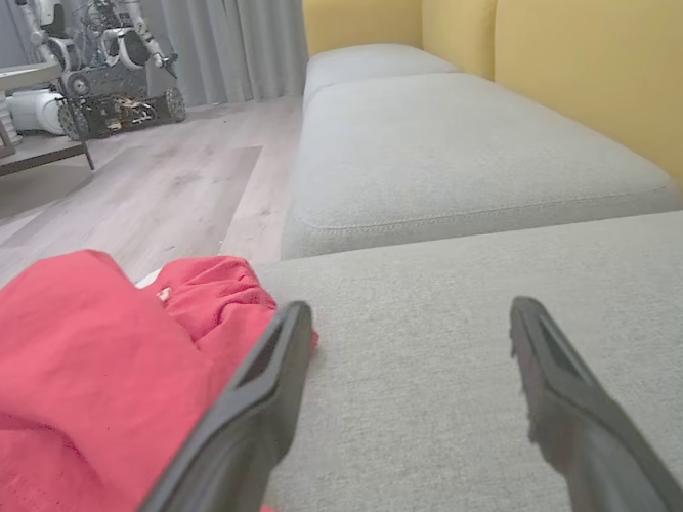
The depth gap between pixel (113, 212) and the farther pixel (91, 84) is 1.22 m.
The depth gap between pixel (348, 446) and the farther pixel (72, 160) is 2.34 m.
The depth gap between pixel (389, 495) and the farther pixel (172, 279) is 0.16 m.
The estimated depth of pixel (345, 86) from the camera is 1.46 m.
